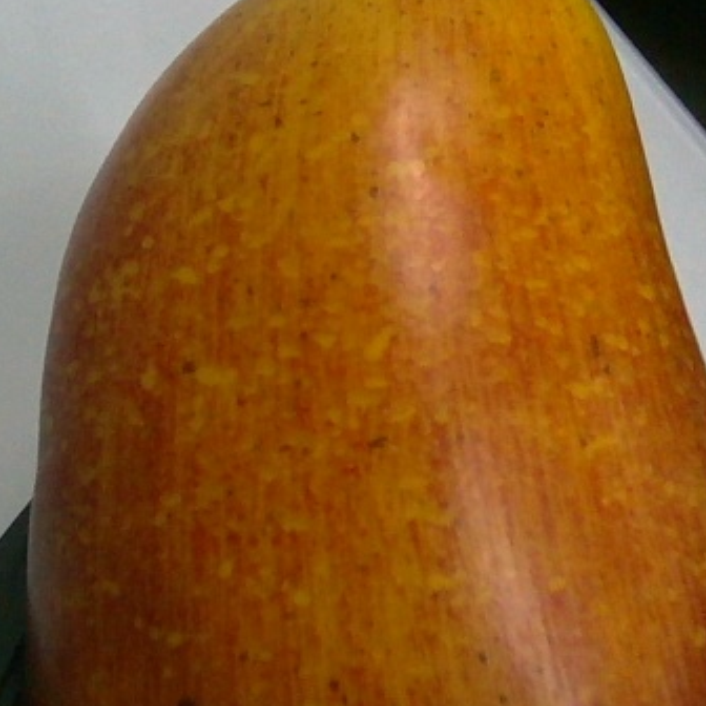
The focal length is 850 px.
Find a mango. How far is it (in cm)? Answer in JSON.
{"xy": [410, 377], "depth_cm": 5.5}
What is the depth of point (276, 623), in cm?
5.2
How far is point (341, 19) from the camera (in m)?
0.07
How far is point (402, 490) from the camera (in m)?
0.05
